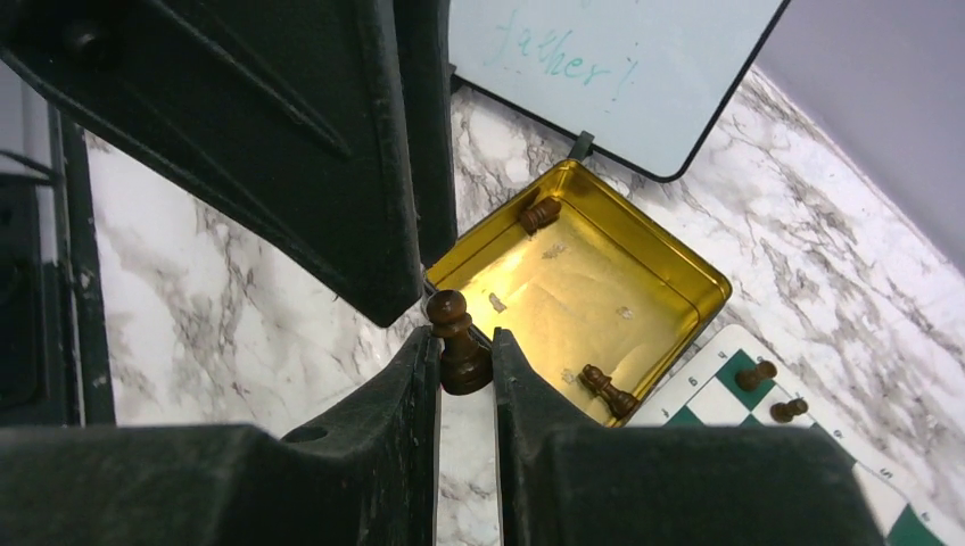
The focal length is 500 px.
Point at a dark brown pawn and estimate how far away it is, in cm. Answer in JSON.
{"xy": [467, 358], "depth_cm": 13.3}
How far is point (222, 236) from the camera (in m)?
0.399
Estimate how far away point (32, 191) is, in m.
0.391
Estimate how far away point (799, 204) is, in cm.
49.3
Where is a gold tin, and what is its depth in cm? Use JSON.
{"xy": [604, 295], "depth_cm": 41.0}
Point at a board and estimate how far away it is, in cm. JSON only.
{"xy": [701, 398], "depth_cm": 37.6}
